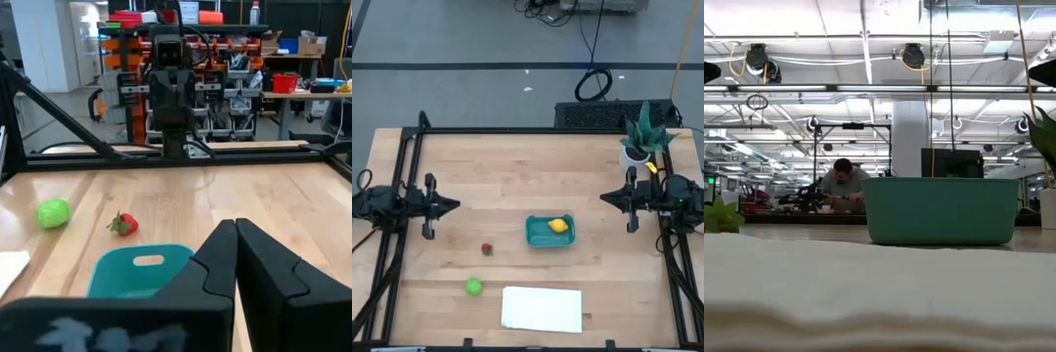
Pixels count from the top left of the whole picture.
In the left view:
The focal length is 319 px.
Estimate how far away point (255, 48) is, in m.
2.161
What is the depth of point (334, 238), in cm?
47.9
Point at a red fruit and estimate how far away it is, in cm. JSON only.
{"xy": [121, 224], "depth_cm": 47.5}
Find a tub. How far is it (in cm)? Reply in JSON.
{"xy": [143, 269], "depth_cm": 36.4}
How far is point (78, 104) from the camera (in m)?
4.597
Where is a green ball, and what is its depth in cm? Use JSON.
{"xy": [53, 212], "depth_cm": 48.9}
